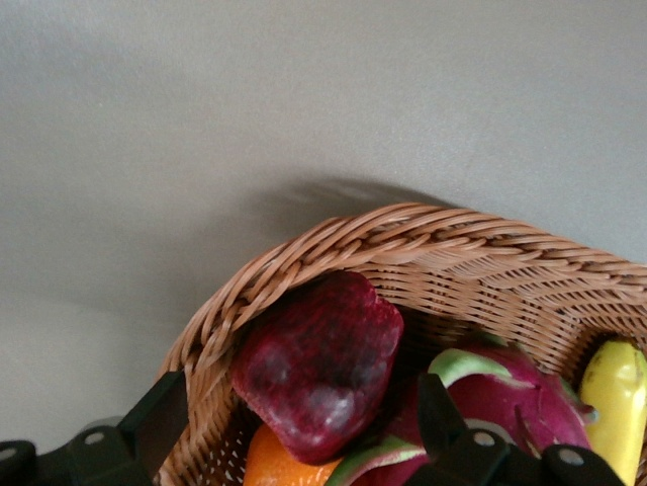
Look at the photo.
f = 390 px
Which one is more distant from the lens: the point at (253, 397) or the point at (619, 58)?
The point at (619, 58) is the more distant one.
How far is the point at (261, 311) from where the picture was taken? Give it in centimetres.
It's about 17.5 cm away.
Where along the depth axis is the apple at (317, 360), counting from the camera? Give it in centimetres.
Roughly 15.8 cm.
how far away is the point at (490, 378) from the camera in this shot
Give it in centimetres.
It's about 17.8 cm away.
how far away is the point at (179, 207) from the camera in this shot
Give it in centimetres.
Estimated at 20.3 cm.
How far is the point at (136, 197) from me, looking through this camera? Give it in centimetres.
Around 19.8 cm.
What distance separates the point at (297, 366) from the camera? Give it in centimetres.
15.7 cm or so.
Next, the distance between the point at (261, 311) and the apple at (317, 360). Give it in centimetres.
Best guess: 3.5 cm.
